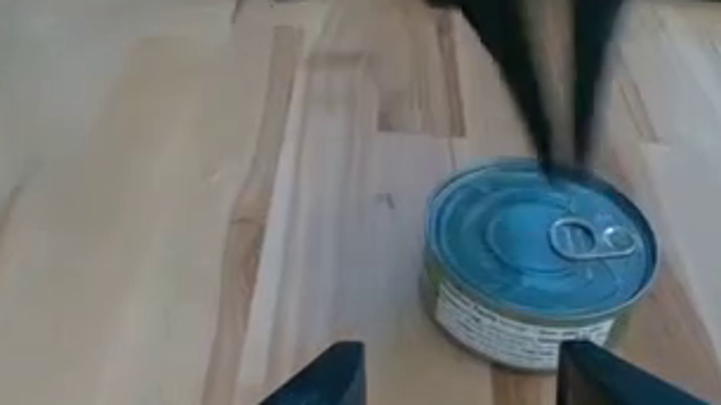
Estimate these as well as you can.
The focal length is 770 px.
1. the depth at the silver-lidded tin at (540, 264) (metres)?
I'd estimate 0.258 m.
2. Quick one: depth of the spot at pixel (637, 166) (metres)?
It's roughly 0.363 m from the lens.
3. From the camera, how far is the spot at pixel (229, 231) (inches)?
Roughly 12.3 in from the viewpoint.
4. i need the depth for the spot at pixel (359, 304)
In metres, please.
Approximately 0.287 m.
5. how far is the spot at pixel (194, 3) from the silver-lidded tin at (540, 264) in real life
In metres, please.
I'd say 0.292 m.
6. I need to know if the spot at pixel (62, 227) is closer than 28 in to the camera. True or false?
true
